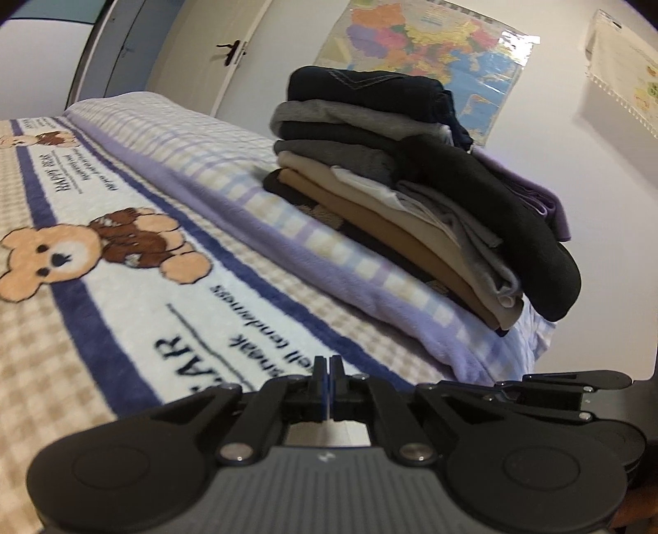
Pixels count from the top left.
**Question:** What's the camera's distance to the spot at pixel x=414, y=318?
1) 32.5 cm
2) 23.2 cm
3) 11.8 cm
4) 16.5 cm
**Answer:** 1

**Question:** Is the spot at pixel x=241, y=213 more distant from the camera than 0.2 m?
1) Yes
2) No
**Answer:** 1

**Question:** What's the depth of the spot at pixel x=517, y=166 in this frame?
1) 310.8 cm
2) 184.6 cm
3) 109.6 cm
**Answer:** 3

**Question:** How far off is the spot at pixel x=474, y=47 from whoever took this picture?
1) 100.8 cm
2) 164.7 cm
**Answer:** 1

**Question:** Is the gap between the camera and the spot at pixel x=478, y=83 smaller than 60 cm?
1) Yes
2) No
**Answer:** 2

